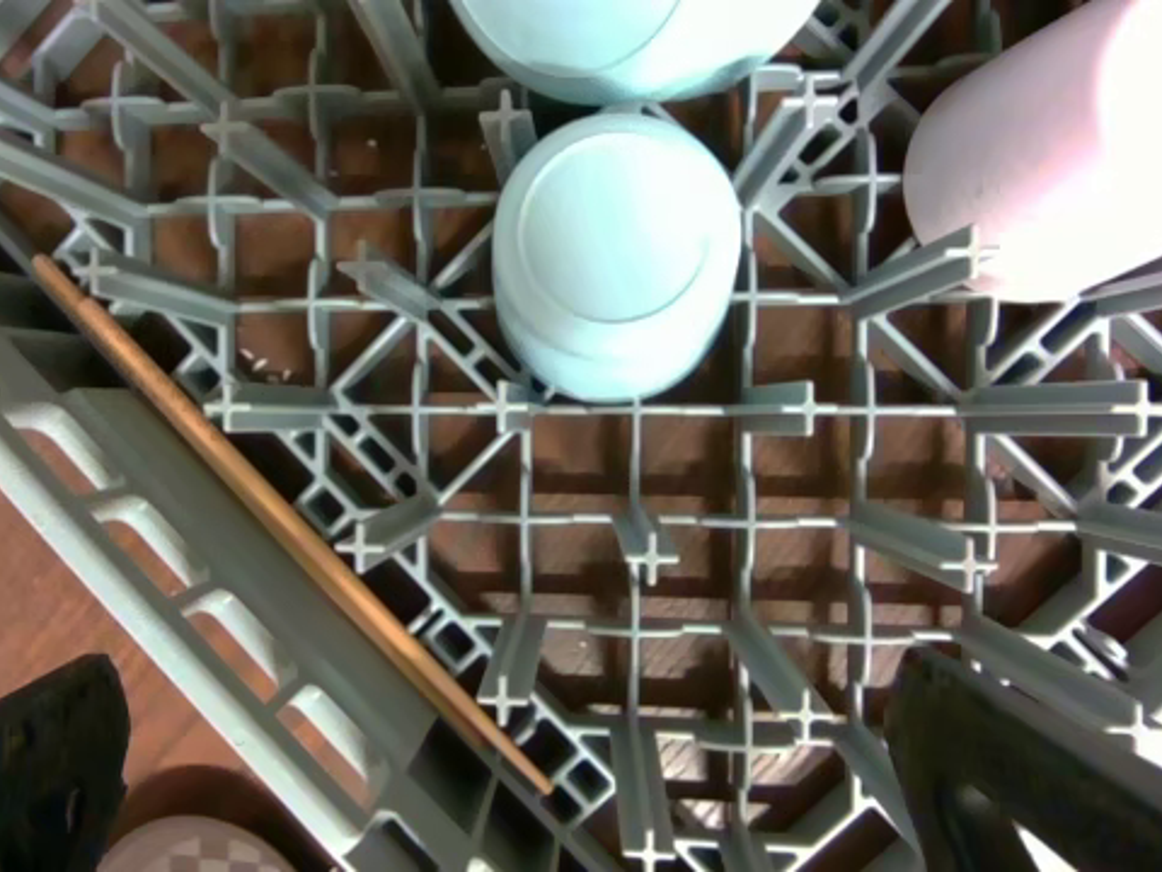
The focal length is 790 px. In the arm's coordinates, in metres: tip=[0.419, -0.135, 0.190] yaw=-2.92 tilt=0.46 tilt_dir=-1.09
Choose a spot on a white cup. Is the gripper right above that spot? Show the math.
White cup: pixel (618, 209)
Going straight down, the gripper lands at: (561, 537)
Gap right in the image: about 0.018 m
Gap up in the image: about 0.087 m
Image right, in the arm's axes = (cos(yaw), sin(yaw)) = (cos(-2.92), sin(-2.92)) = (-0.976, -0.220)
Image up, in the arm's axes = (-sin(yaw), cos(yaw)) = (0.220, -0.976)
Move = gap right * image right + gap up * image up = 0.018 * (-0.976, -0.220) + 0.087 * (0.220, -0.976) = (0.002, -0.089) m
New position = tip + move = (0.419, -0.135) + (0.002, -0.089) = (0.421, -0.224) m
Length of the move = sqrt(0.002^2 + (-0.089)^2) = 0.089 m
Lined up (within 0.02 m)? 0.089 >= 0.02, so no
